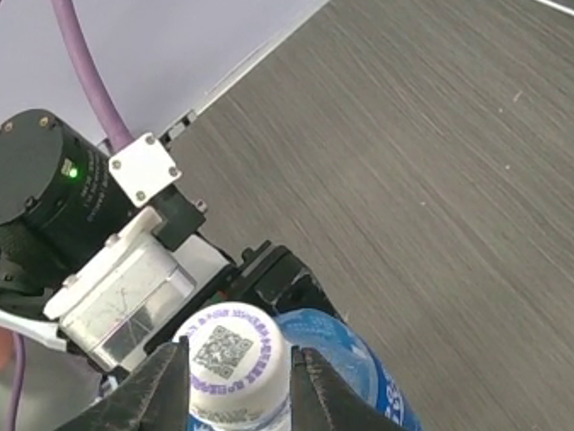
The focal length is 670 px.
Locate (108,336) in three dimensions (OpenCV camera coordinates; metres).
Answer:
(-0.057, 0.039, 0.207)

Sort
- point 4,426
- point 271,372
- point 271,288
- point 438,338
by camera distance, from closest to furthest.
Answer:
point 271,372 → point 271,288 → point 438,338 → point 4,426

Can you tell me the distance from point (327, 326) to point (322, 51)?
1.777 ft

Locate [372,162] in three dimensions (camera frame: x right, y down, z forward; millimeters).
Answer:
(77, -47, 622)

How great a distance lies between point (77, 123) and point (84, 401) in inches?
12.70

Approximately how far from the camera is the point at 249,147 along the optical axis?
2.303ft

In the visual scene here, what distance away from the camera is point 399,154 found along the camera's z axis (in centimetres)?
61.3

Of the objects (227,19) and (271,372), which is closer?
(271,372)

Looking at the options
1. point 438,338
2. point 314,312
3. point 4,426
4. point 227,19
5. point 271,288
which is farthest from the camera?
point 227,19

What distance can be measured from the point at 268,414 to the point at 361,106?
0.527 m

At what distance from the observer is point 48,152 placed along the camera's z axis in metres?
0.271

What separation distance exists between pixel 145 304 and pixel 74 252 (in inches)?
3.54

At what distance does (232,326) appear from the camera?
162 mm

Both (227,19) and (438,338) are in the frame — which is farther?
(227,19)

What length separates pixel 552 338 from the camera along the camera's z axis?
1.587 feet

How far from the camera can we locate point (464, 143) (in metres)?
0.587

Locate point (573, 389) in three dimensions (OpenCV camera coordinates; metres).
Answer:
(0.198, 0.121, 0.463)

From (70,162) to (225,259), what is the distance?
0.246ft

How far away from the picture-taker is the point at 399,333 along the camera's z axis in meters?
0.538

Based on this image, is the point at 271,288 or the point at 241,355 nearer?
the point at 241,355

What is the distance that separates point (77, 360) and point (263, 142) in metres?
0.301

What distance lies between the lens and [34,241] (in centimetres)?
27.3

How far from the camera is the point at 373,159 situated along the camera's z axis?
2.045ft
